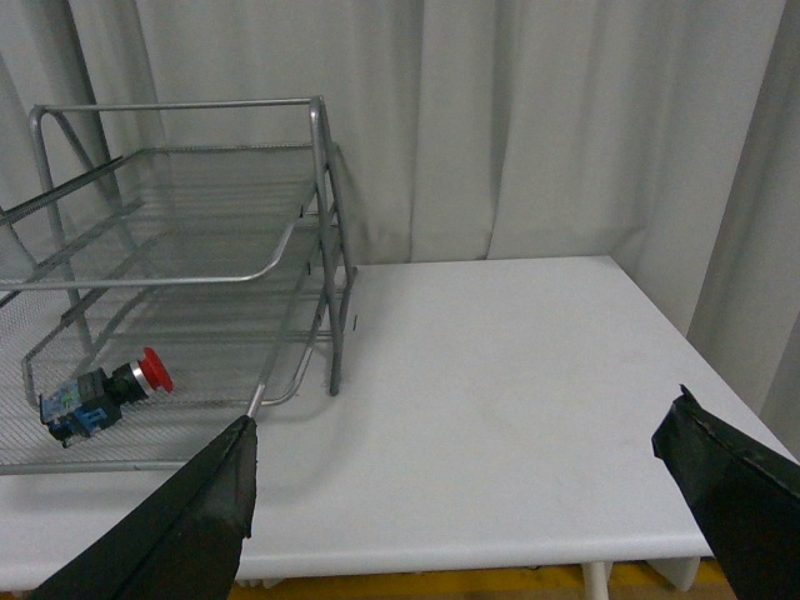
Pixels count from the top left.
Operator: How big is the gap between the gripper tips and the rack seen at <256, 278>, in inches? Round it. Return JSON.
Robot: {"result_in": 12}
